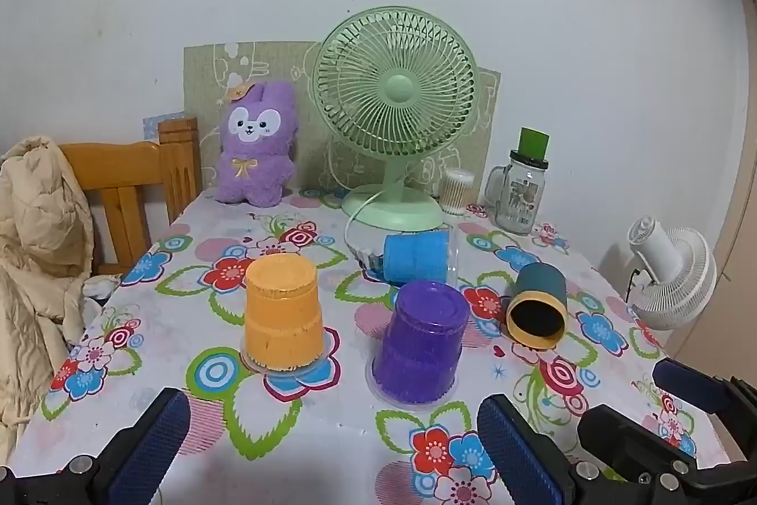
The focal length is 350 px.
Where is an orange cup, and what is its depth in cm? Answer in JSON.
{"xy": [282, 313], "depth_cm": 24.6}
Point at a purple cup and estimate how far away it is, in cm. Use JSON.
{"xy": [421, 344], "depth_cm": 22.5}
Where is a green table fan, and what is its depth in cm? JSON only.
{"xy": [395, 124], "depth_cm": 40.1}
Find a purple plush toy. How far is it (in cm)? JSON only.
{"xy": [257, 152], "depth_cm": 52.2}
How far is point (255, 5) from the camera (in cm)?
45.5
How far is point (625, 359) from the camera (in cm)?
29.7
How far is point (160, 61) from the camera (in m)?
0.500
